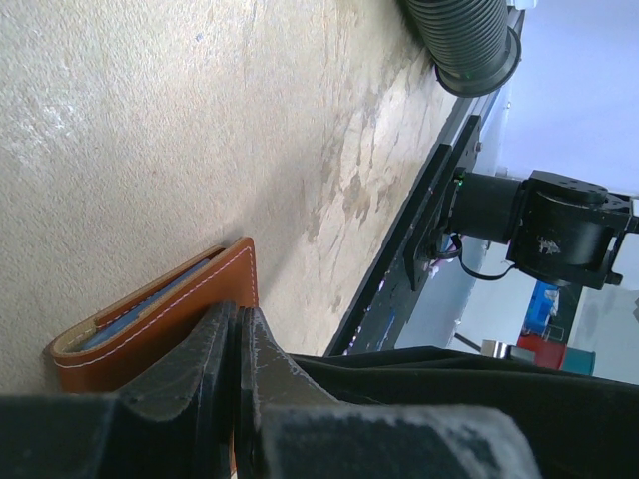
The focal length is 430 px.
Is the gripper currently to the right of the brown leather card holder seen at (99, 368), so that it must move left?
Yes
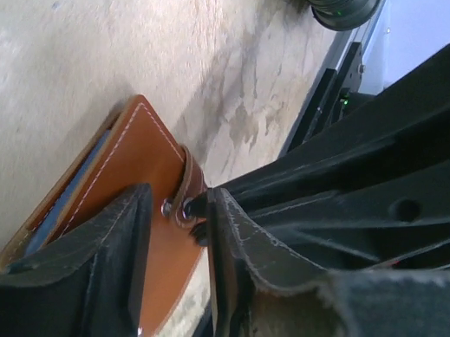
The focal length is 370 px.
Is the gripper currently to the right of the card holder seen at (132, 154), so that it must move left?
Yes
